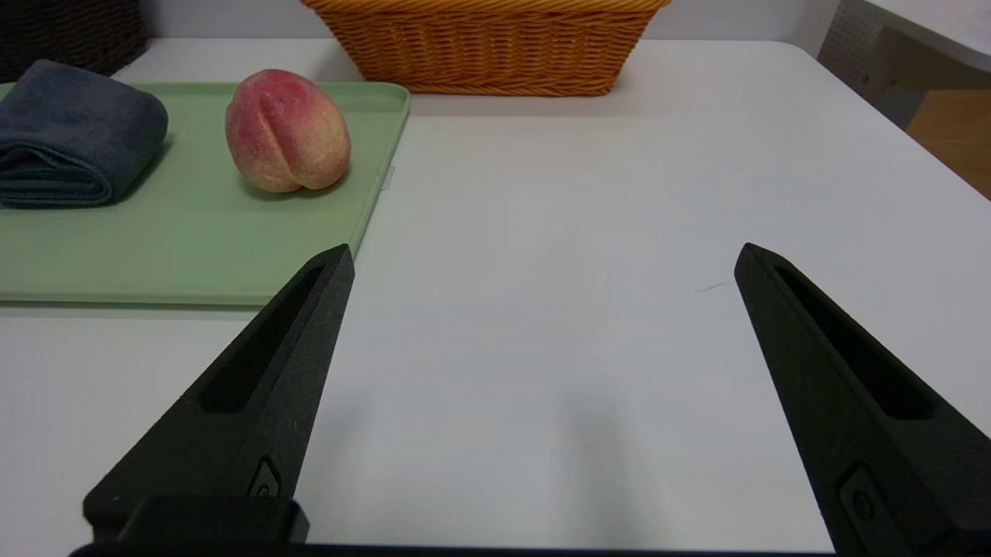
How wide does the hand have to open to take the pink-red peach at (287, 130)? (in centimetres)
6.9 centimeters
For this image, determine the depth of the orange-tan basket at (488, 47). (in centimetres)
41.4 centimeters
